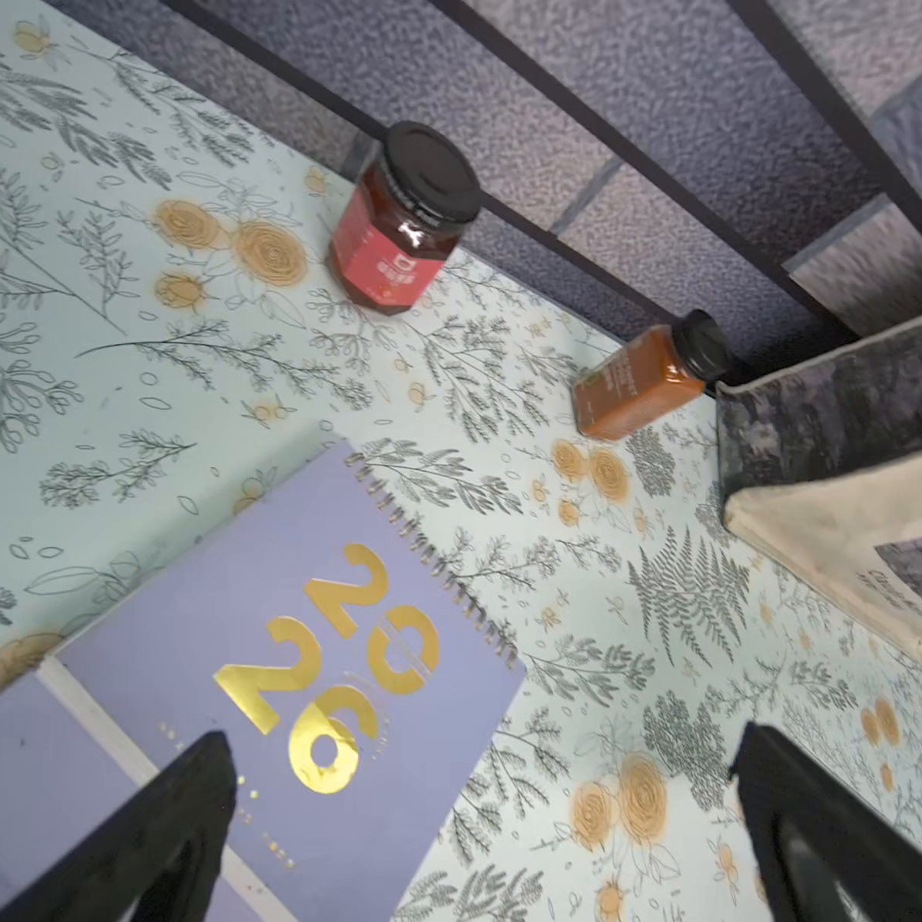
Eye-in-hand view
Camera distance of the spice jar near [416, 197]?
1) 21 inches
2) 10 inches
2
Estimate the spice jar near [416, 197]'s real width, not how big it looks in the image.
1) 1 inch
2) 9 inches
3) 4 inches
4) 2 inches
4
